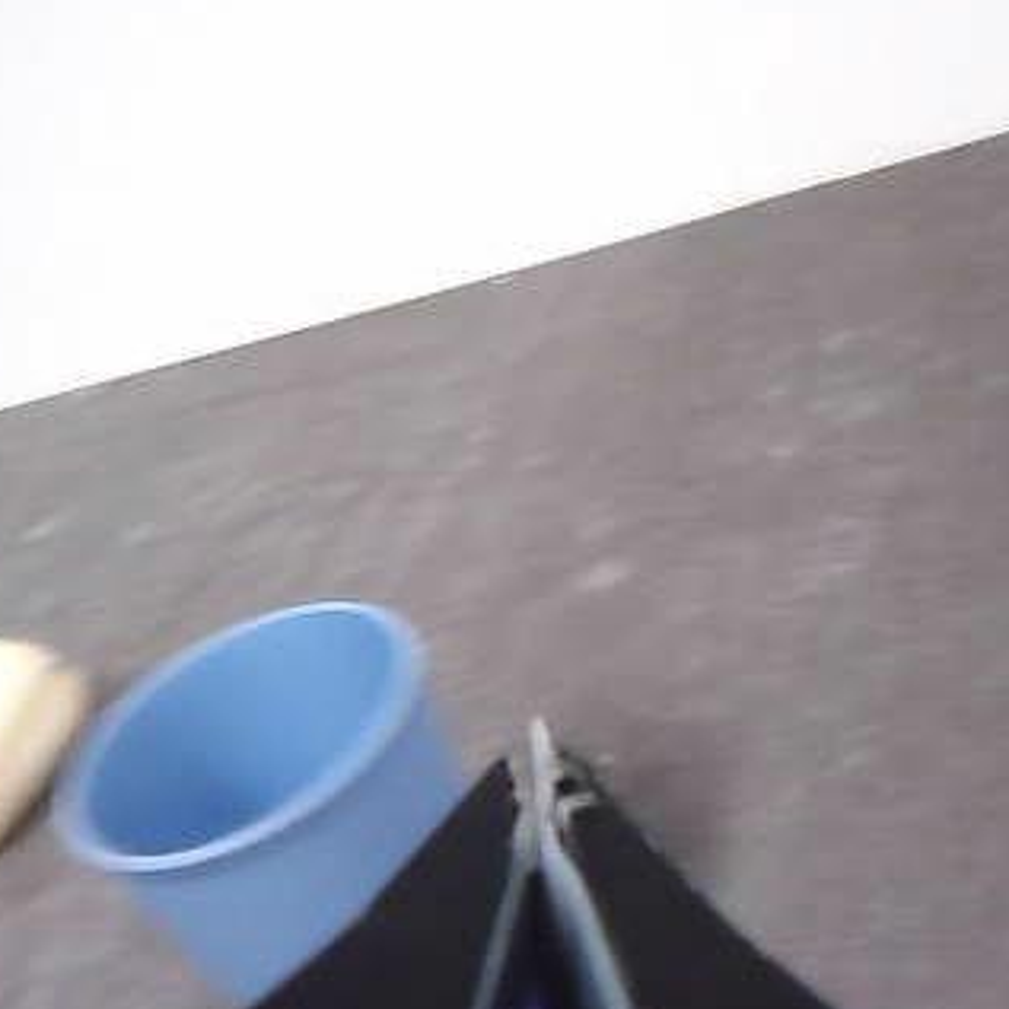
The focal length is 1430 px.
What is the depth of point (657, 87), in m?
0.736
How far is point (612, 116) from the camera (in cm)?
74.9
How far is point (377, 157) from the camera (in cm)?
78.8
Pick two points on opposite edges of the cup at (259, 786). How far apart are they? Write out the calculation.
Physical span ~ 7.7 cm
Edges: (144, 902), (412, 635)
Span in the image = sqrt((412 - 144)**2 + (902 - 635)**2) = 378 px
